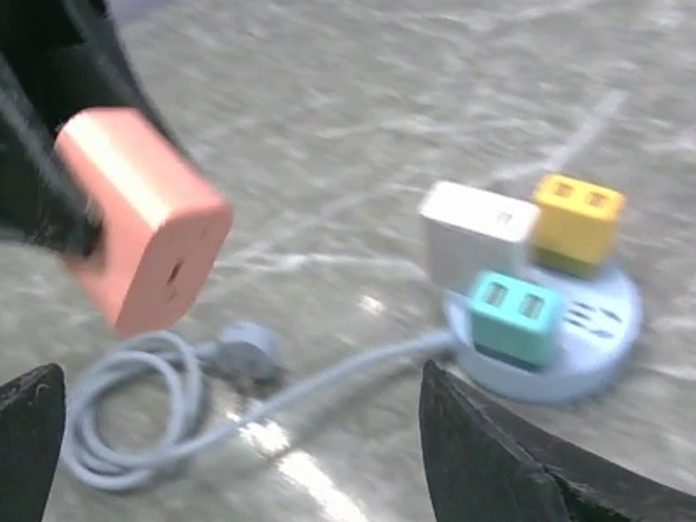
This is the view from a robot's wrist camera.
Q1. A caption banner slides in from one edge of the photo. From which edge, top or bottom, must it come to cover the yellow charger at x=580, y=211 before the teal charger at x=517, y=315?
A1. top

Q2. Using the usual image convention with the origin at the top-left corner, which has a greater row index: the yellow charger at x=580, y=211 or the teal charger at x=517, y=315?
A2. the teal charger

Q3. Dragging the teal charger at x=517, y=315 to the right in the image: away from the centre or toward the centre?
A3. away from the centre

